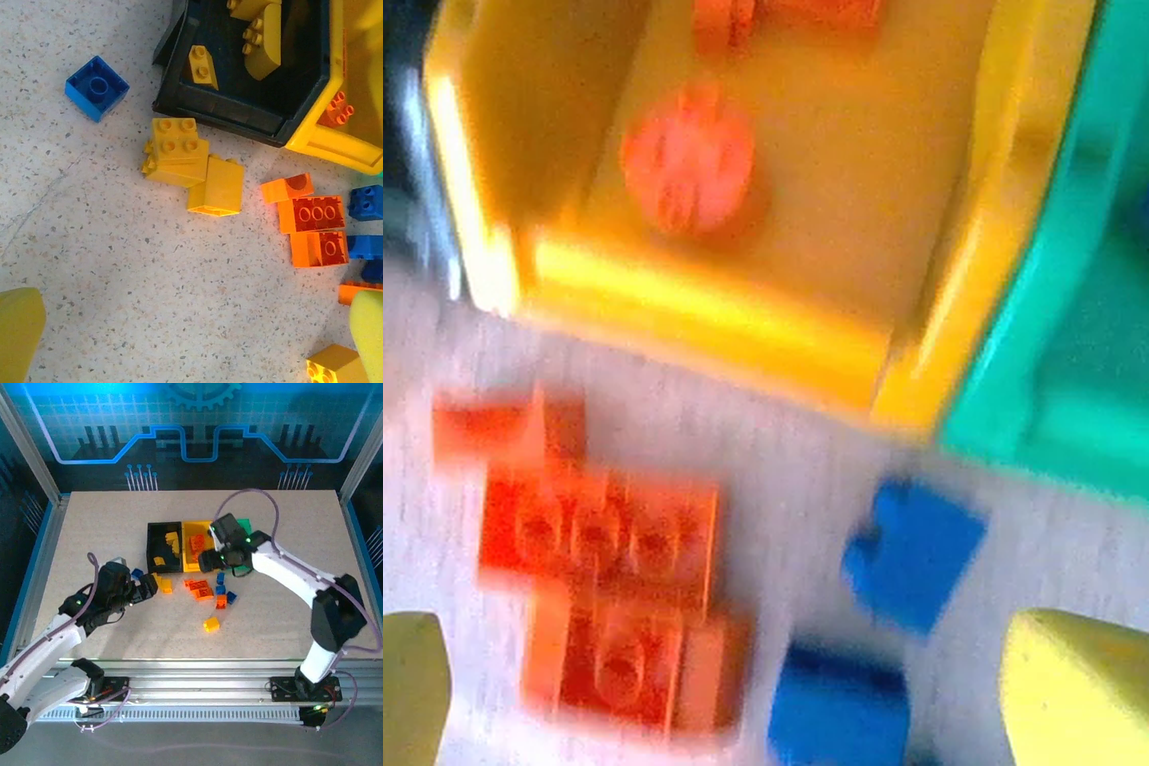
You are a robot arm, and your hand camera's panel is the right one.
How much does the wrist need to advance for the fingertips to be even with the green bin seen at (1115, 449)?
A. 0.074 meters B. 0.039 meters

A.

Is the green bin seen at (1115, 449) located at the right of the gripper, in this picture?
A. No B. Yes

B.

